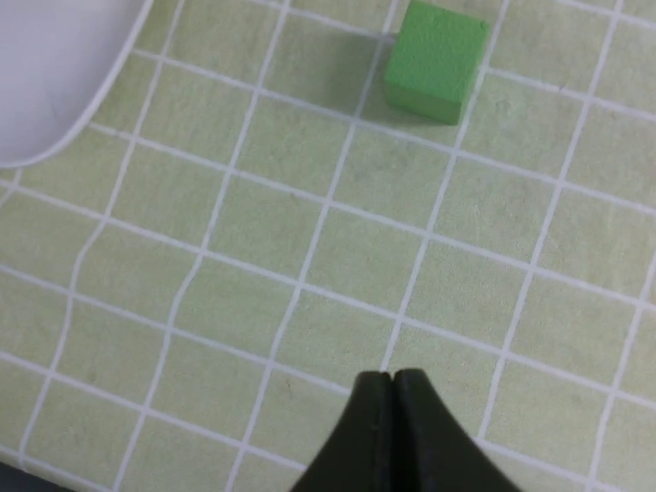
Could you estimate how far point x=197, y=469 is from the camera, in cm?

It's roughly 28.4cm from the lens.

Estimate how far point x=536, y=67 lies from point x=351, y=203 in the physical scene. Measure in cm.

About 10.5cm.

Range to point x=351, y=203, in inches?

It's about 11.3in away.

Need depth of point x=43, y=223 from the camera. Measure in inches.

Approximately 12.0in.

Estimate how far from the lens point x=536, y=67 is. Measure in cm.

About 28.3cm.

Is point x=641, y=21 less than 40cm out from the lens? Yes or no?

yes

